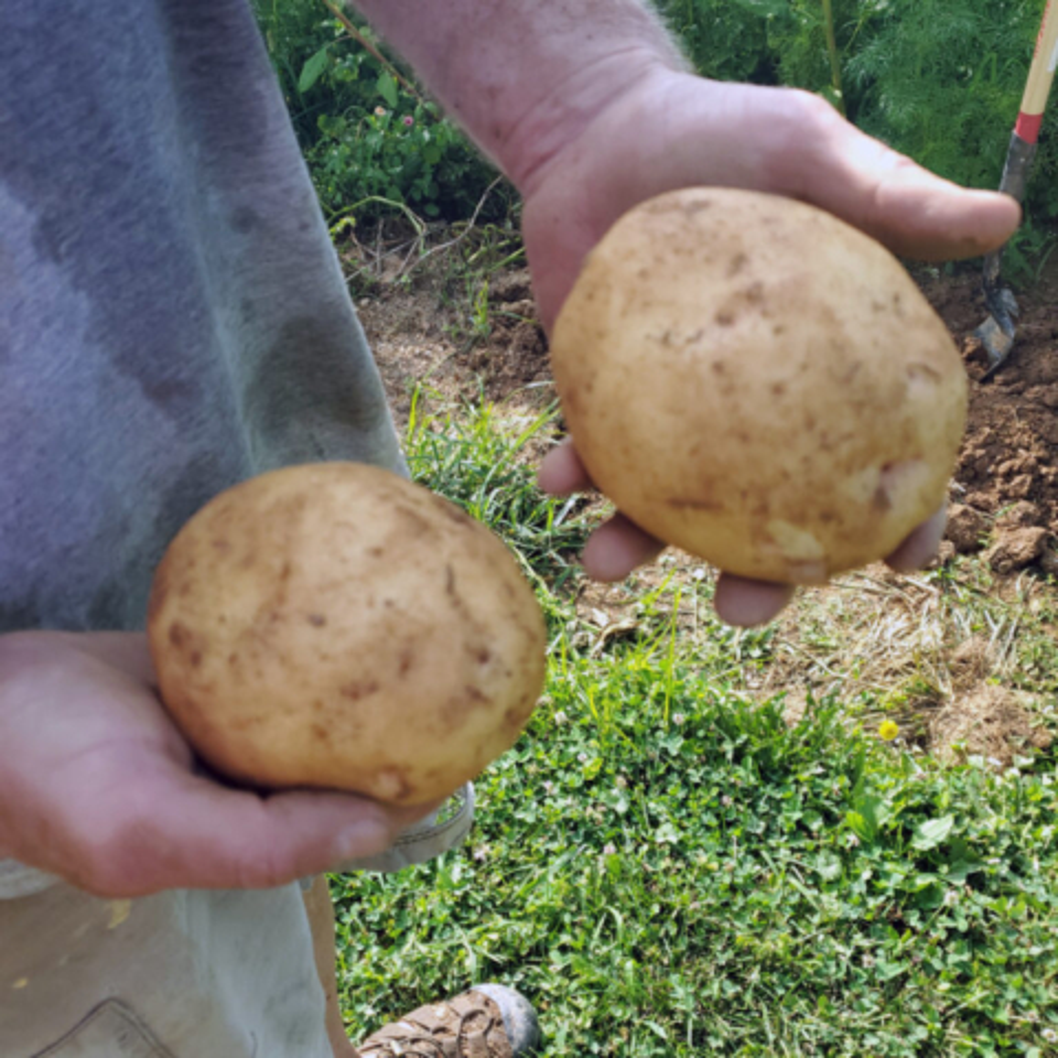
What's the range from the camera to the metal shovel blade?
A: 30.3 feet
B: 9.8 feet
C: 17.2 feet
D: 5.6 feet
D

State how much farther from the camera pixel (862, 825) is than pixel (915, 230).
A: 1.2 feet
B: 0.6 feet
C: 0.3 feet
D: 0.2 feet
A

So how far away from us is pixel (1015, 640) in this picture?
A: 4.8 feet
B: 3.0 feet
A

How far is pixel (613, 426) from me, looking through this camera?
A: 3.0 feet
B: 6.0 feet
A

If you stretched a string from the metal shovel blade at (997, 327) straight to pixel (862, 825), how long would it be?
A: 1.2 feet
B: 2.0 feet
B

